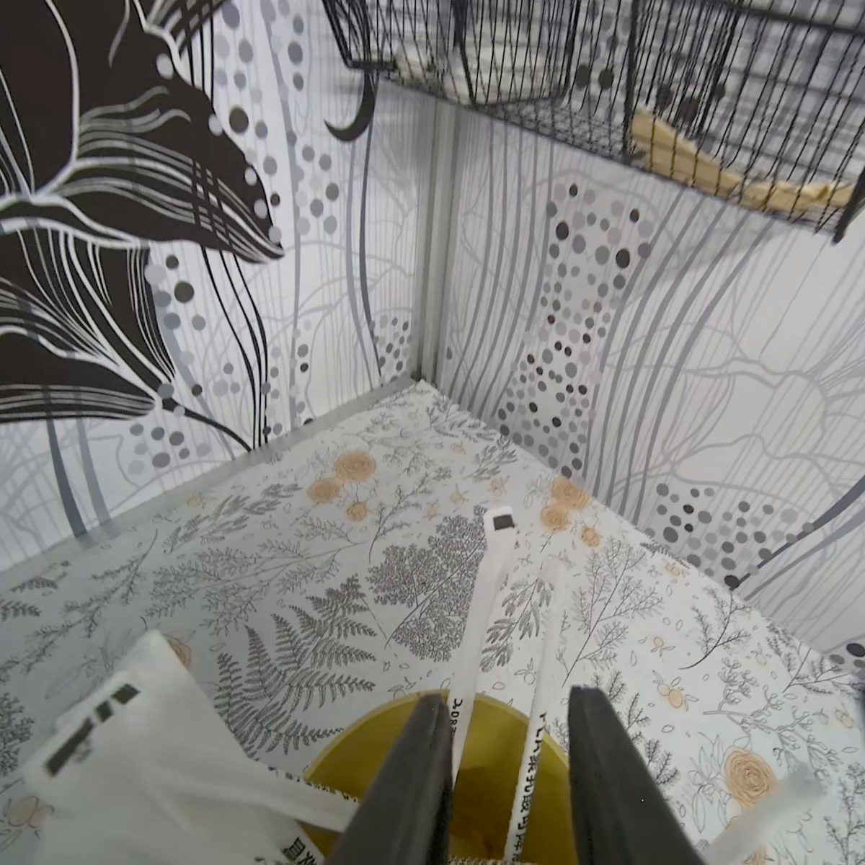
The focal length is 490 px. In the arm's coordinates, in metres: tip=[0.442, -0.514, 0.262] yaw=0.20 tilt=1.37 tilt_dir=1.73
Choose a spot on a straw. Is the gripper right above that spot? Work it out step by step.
Straw: at (531, 752)
Where the gripper would land: below the image
Gap right in the image ~ 0.027 m
Gap up in the image ~ 0.027 m
Image right, in the arm's axes = (cos(yaw), sin(yaw)) = (cos(0.20), sin(0.20)) = (0.980, 0.199)
Image up, in the arm's axes = (-sin(yaw), cos(yaw)) = (-0.199, 0.980)
Move = gap right * image right + gap up * image up = 0.027 * (0.980, 0.199) + 0.027 * (-0.199, 0.980) = (0.021, 0.032) m
New position = tip + move = (0.442, -0.514) + (0.021, 0.032) = (0.463, -0.482) m
Distance to move = sqrt(0.021**2 + 0.032**2) = 0.038 m
Lined up (within 0.02 m)? 0.038 >= 0.02, so no
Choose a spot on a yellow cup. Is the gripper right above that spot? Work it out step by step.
Yellow cup: at (349, 761)
Where the gripper would land: below the image
Gap right in the image ~ -0.036 m
Gap up in the image ~ 0.026 m
Image right, in the arm's axes = (cos(yaw), sin(yaw)) = (cos(0.20), sin(0.20)) = (0.980, 0.199)
Image up, in the arm's axes = (-sin(yaw), cos(yaw)) = (-0.199, 0.980)
Move = gap right * image right + gap up * image up = -0.036 * (0.980, 0.199) + 0.026 * (-0.199, 0.980) = (-0.040, 0.018) m
New position = tip + move = (0.442, -0.514) + (-0.040, 0.018) = (0.402, -0.496) m
Distance to move = sqrt((-0.040)**2 + 0.018**2) = 0.044 m
Lined up (within 0.02 m)? 0.044 >= 0.02, so no
